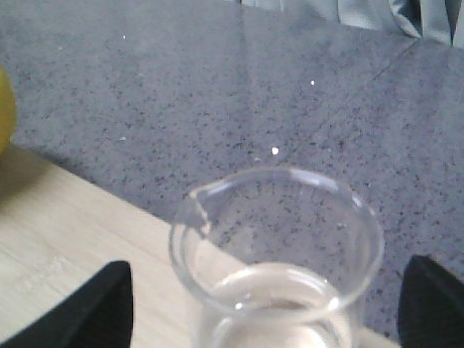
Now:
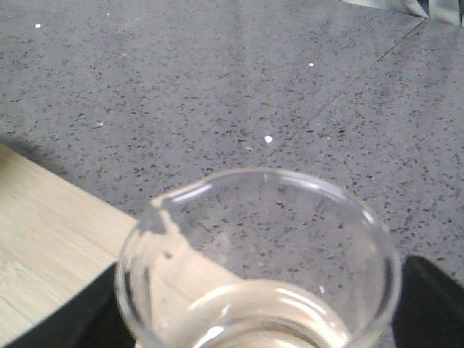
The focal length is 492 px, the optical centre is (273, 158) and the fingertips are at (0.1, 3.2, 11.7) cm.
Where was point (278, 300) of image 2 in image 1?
[287, 278]
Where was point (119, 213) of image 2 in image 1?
[147, 215]
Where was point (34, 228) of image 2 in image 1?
[74, 228]
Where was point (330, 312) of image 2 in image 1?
[329, 287]
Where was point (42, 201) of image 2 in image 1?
[79, 205]
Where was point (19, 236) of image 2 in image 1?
[62, 235]
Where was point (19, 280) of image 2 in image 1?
[65, 272]
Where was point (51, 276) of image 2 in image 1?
[92, 268]
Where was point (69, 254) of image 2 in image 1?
[105, 249]
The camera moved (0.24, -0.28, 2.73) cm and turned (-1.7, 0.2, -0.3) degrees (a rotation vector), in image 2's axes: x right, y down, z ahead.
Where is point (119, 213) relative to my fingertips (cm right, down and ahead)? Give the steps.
In image 1: (147, 215)
Lens distortion: small
Without the rotation = (147, 215) rotated by (1.7, -0.2, 0.3) degrees = (145, 200)
Disparity in x = 145 − 119 = 26 px
Pixels from centre = 145 − 273 = -128 px
Depth = (focal length × move right − pixels from centre × move ahead) / disparity = (492 × 0.24 − (-128) × 2.73) / 26 = (118.08 − (-349.44)) / 26 = 467.52 / 26 = 18.0 cm
Right of the camera = (x − centre x) × depth / focal length = (119 − 273) × 18.0 / 492 = -5.6 cm
Down from the camera = (y − centre y) × depth / focal length = (213 − 158) × 18.0 / 492 = 2.0 cm
From the fingertips = (right, down, depth) − fingertips = (-5.6, 2.0, 18.0) − (0.1, 3.2, 11.7) = (-5.7, -1.2, 6.3) cm
If I closed now, would that point be between the fingertips? no
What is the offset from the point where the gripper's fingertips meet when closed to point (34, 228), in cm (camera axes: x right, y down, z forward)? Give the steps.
In image 1: (74, 228)
Lens distortion: small
Without the rotation = (74, 228) rotated by (1.7, -0.2, 0.3) degrees = (72, 212)
Disparity in x = 72 − 34 = 38 px
Pixels from centre = 72 − 273 = -201 px
Depth = (focal length × move right − pixels from centre × move ahead) / disparity = (492 × 0.24 − (-201) × 2.73) / 38 = (118.08 − (-548.73)) / 38 = 666.81 / 38 = 17.5 cm
Right of the camera = (x − centre x) × depth / focal length = (34 − 273) × 17.5 / 492 = -8.5 cm
Down from the camera = (y − centre y) × depth / focal length = (228 − 158) × 17.5 / 492 = 2.5 cm
From the fingertips = (right, down, depth) − fingertips = (-8.5, 2.5, 17.5) − (0.1, 3.2, 11.7) = (-8.6, -0.7, 5.8) cm
If I closed now, would that point be between the fingertips? no
